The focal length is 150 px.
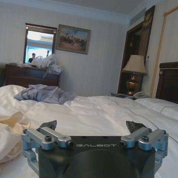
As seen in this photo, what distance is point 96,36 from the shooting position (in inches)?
147.08

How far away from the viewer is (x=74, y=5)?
3.540 metres

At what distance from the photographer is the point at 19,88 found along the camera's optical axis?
5.441ft

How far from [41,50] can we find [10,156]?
3459 millimetres

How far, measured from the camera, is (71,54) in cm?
369.6

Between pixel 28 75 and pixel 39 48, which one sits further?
pixel 39 48

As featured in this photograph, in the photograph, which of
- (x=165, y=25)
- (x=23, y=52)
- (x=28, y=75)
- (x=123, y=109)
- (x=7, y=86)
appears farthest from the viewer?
(x=23, y=52)

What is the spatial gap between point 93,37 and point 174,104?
264.1cm

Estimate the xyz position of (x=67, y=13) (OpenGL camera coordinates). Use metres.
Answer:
(-0.536, 1.867, -3.554)

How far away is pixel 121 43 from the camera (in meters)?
3.851

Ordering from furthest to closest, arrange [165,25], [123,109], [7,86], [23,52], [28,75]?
[23,52]
[28,75]
[165,25]
[7,86]
[123,109]

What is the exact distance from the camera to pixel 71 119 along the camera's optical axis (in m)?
0.868

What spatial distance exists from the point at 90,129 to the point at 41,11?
11.831 ft

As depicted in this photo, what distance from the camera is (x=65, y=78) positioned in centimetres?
374.7

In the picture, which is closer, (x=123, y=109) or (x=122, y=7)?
(x=123, y=109)

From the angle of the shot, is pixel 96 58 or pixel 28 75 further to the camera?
pixel 96 58

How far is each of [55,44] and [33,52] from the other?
0.562m

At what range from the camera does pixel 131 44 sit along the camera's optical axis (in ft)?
12.307

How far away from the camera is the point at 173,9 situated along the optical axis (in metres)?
2.151

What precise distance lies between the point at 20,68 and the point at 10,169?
3.060 m

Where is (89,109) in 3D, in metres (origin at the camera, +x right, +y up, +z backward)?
(0.006, -0.160, -1.157)

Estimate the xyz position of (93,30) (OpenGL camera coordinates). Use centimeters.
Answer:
(10.5, 147.7, -370.5)

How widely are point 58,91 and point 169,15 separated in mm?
2059
